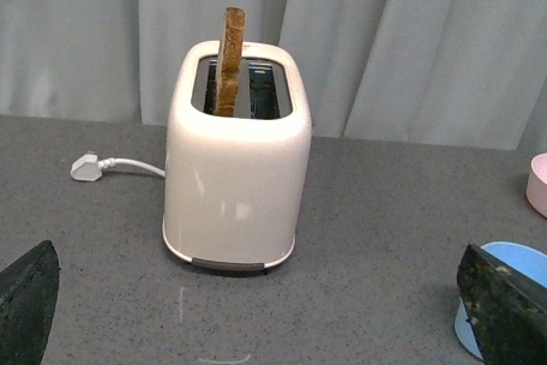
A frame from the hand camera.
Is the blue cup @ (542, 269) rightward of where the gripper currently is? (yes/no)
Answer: Yes
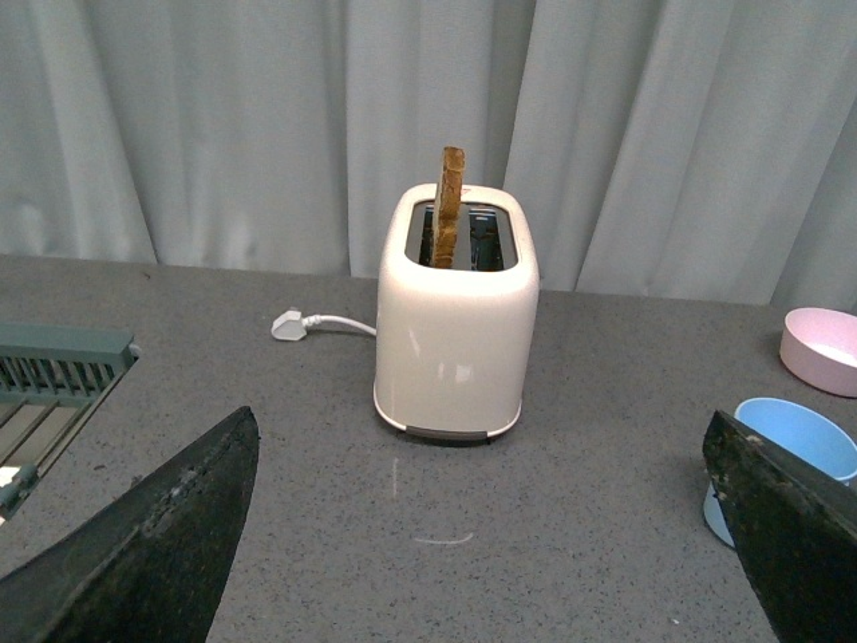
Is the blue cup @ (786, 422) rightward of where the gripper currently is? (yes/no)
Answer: Yes
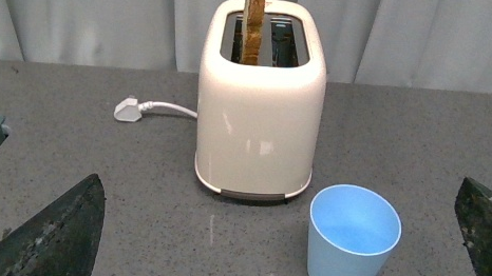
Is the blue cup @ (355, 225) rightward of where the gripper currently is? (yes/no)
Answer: Yes
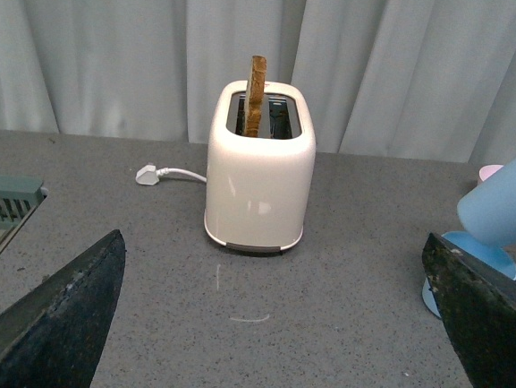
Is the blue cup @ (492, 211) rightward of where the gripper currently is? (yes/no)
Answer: Yes
